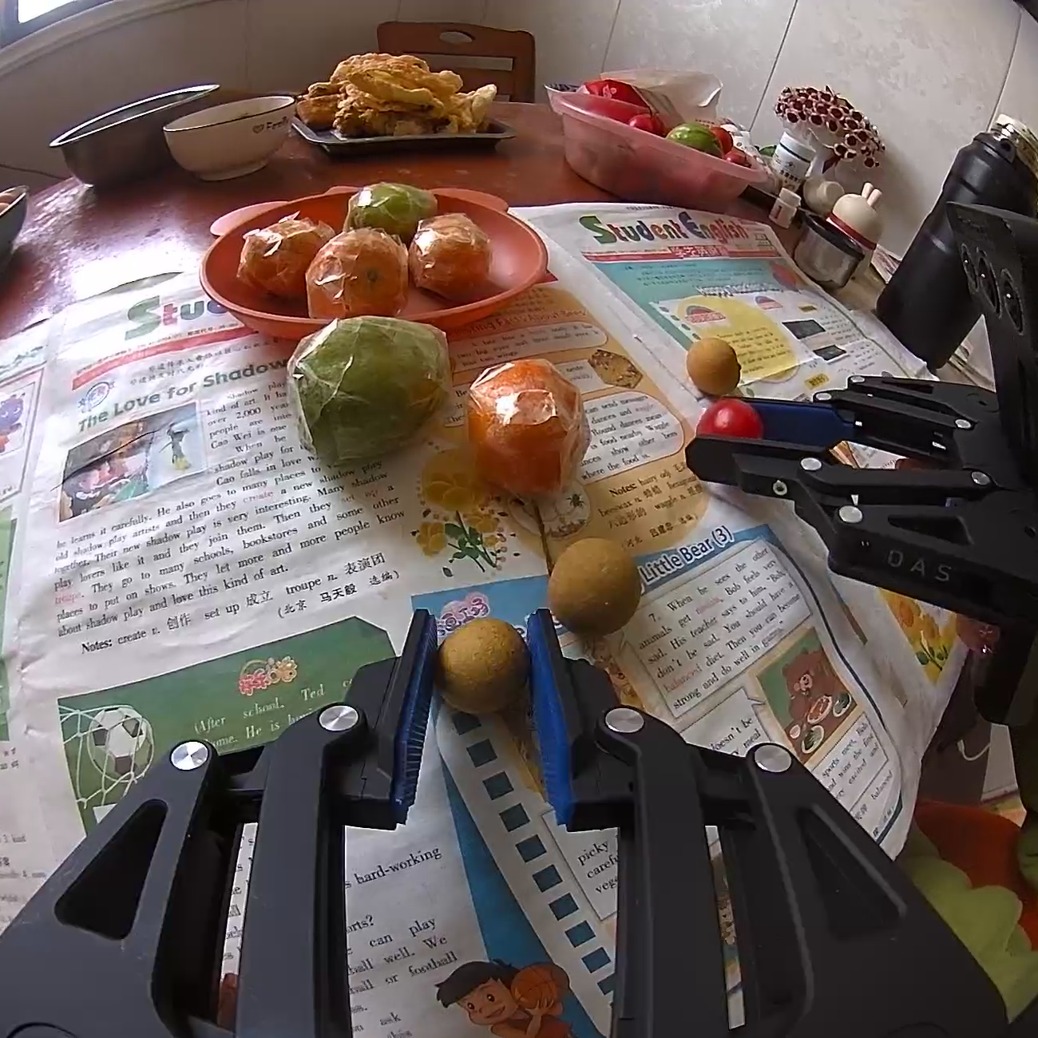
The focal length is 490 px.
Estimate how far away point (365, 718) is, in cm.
7.8
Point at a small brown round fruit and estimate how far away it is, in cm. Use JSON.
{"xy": [483, 664], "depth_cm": 10.6}
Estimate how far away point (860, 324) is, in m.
0.310
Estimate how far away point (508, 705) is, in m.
0.112
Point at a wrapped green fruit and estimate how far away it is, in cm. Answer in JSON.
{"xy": [366, 388], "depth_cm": 13.1}
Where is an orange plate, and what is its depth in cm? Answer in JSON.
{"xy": [223, 279], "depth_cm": 17.4}
